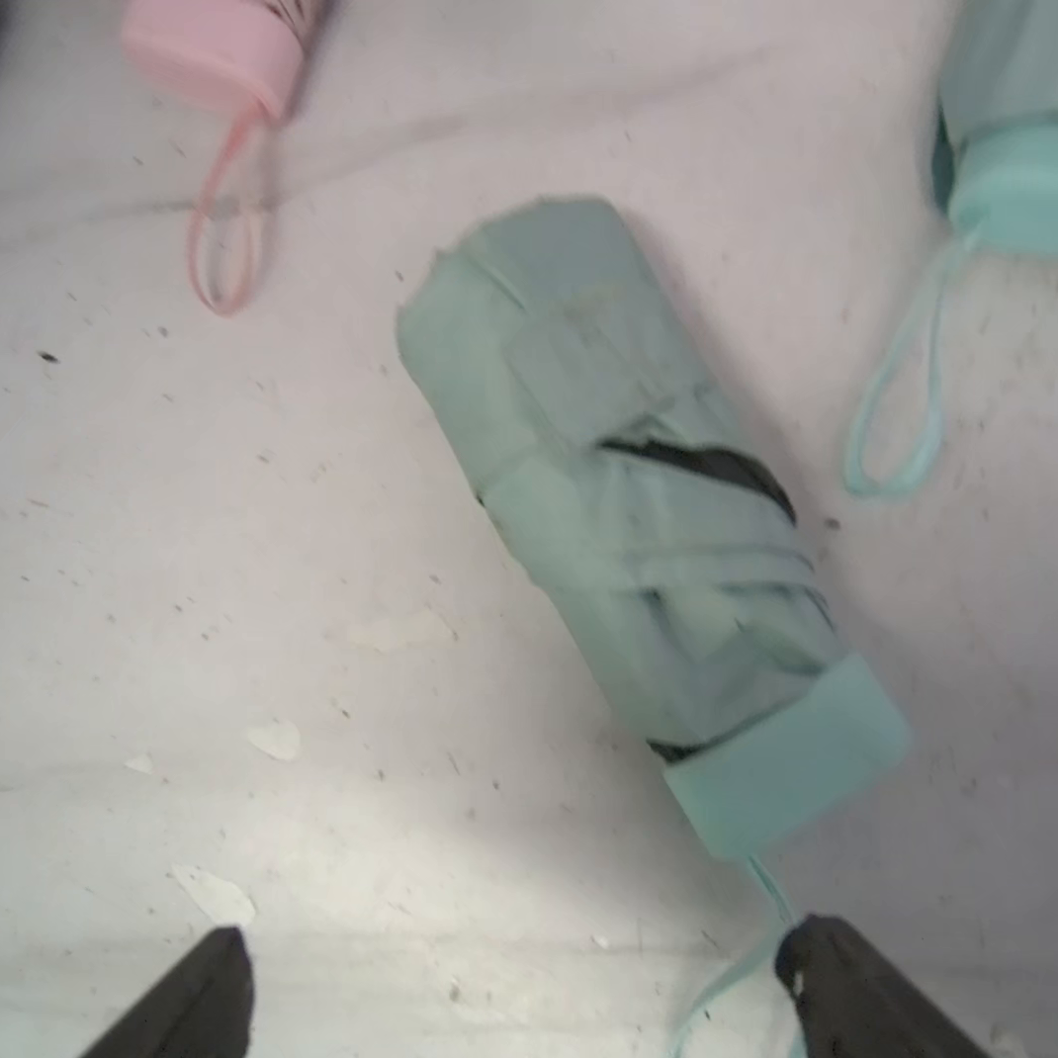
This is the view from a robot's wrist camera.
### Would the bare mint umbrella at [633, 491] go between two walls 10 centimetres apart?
yes

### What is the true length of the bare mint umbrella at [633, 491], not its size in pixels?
16.3 centimetres

